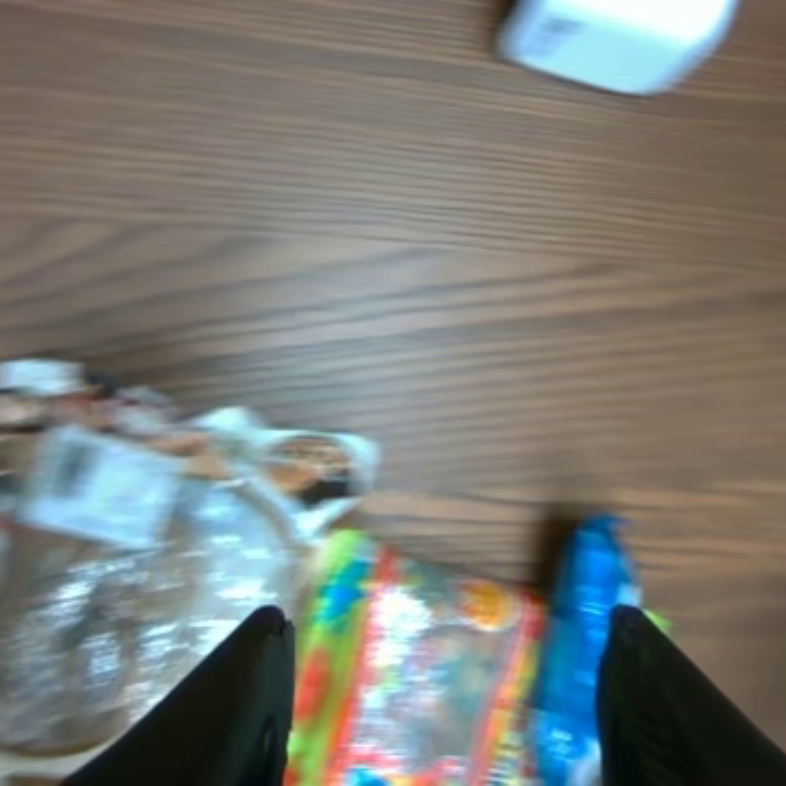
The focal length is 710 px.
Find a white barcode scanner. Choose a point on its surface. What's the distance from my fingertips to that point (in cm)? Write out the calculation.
Where the fingertips would meet: pixel (431, 647), depth ≈ 9.5 cm
White barcode scanner: pixel (616, 44), depth ≈ 33.5 cm
Ahead = object depth − fingertip depth = 33.5 − 9.5 = 24.0 cm
Right of the fingertips ≈ 8.6 cm
Down from the fingertips ≈ -20.1 cm
Distance = √(ahead² + right² + down²) = √(24.0² + 8.6² + (-20.1)²) = 32.5 cm
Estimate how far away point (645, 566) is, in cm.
38.8
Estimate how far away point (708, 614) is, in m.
0.401
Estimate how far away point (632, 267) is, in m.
0.383
